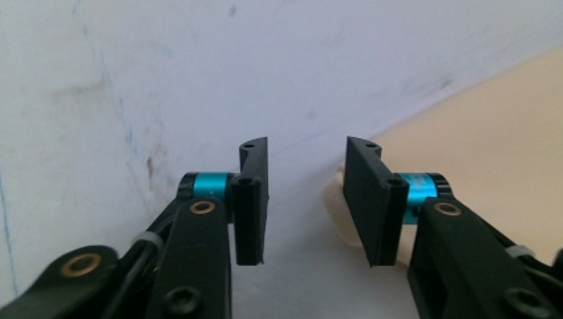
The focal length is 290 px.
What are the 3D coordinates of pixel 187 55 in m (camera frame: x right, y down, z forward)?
(-0.057, -0.063, 0.174)

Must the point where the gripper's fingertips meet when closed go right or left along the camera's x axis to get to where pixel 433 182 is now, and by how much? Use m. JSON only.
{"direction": "right", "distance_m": 0.034}

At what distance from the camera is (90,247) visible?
6.1cm

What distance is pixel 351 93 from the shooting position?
172mm

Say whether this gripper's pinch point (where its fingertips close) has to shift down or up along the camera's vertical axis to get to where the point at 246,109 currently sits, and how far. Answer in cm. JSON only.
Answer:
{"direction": "up", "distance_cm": 2.9}

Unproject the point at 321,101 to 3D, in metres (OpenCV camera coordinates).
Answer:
(0.023, -0.033, 0.166)

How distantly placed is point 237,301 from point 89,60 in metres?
0.154

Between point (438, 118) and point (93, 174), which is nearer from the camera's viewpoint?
point (93, 174)

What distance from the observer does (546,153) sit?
159 millimetres

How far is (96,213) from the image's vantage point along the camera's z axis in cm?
12.0

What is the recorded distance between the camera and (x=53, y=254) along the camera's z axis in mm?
111

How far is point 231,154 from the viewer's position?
14.2 centimetres

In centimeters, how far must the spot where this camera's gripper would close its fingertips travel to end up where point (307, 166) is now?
3.2

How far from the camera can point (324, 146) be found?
0.493 feet

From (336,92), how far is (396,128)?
4.0 cm

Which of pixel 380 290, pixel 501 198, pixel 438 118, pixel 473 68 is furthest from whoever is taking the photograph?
pixel 473 68

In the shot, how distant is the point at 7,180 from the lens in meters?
0.124

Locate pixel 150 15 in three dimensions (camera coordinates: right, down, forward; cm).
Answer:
(-8.6, -9.5, 18.9)

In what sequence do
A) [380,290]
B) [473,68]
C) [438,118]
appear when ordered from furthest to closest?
[473,68] > [438,118] > [380,290]

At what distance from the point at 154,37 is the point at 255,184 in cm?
14.9

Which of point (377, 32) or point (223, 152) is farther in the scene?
point (377, 32)

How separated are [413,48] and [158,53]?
0.553 ft

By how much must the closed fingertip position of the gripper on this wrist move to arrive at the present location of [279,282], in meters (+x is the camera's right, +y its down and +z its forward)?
(-0.011, 0.047, 0.003)

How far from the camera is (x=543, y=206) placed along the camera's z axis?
0.464ft

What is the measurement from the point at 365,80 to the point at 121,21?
0.524 ft

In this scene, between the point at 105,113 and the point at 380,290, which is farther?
the point at 105,113

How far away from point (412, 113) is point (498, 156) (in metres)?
0.050
